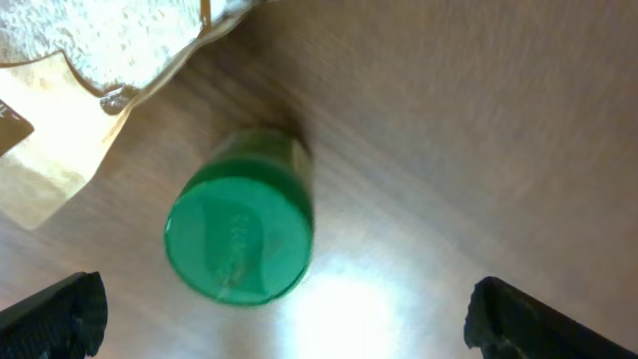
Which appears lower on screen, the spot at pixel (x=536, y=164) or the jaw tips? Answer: In the camera image, the jaw tips appear lower than the spot at pixel (x=536, y=164).
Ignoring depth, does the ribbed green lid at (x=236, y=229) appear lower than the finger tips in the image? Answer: No.
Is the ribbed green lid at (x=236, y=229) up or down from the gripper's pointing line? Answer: For pointing at the ribbed green lid at (x=236, y=229), the required vertical shift in the gripper's frame is down.
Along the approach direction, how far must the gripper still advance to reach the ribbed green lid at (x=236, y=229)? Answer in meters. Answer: 0.059 m forward.
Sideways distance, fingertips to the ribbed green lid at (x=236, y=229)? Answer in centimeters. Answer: Roughly 1.9 cm to the left for the ribbed green lid at (x=236, y=229).
